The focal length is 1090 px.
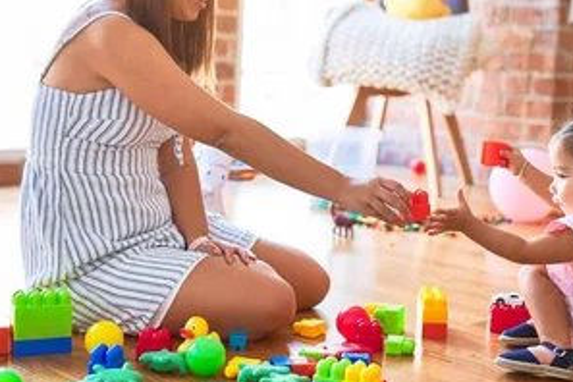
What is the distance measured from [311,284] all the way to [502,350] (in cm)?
42

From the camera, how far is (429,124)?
11.4 ft

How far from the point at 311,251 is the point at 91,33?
3.35 ft

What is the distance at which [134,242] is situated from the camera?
1.94 meters

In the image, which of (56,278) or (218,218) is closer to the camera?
(56,278)

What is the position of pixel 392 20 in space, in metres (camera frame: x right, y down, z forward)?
(0.35, -0.56, 3.55)

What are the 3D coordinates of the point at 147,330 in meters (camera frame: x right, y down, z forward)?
(-0.22, 0.22, 1.79)

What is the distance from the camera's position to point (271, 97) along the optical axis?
4325 millimetres

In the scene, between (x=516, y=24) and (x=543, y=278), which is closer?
(x=543, y=278)

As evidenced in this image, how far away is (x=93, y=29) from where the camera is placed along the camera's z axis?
1.81 metres

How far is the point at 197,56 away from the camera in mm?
1999

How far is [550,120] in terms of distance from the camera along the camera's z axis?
3891 mm

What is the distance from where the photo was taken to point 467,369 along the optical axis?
5.78 feet

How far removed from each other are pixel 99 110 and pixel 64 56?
108 mm

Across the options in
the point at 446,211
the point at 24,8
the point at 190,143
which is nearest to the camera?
the point at 446,211

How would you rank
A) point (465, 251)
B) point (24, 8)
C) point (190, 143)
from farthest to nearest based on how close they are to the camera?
point (24, 8) > point (465, 251) > point (190, 143)

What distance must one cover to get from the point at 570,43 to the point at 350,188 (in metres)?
2.52

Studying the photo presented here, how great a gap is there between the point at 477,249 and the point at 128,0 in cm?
126

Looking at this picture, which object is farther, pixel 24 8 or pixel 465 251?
pixel 24 8

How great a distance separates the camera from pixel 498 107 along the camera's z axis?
404 cm

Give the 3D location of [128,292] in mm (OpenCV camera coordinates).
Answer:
(-265, 170, 1874)

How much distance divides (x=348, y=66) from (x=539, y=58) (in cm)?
84

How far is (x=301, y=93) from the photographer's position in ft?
14.6
